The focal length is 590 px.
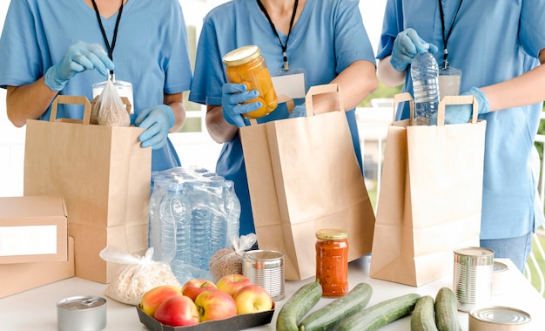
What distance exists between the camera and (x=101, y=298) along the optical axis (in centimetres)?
115

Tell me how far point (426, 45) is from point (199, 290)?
2.97 feet

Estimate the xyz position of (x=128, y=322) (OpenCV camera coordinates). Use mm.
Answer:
(-290, 316, 1178)

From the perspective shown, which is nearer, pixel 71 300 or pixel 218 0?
pixel 71 300

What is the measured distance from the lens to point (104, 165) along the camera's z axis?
137 cm

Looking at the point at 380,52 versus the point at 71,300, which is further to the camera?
the point at 380,52

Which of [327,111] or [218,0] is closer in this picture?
[327,111]

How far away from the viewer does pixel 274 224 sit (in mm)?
1407

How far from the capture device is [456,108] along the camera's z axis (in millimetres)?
1517

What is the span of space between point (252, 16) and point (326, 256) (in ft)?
2.84

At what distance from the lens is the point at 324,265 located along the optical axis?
1300 mm

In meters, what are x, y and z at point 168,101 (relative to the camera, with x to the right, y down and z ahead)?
(-0.36, -0.22, 2.05)

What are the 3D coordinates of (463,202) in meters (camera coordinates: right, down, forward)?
(0.46, 0.09, 1.42)

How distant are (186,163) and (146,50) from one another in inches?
114

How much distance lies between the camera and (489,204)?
1.73 metres

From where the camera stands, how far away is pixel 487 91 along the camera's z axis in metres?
1.60

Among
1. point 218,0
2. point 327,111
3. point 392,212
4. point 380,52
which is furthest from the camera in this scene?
point 218,0

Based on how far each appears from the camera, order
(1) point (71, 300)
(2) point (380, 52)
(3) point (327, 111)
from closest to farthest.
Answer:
(1) point (71, 300), (3) point (327, 111), (2) point (380, 52)

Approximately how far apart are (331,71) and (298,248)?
0.66m

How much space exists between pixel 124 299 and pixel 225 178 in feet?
2.44

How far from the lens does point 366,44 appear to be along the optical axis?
177cm

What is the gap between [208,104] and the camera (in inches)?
75.0

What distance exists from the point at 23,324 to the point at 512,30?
1.48 meters
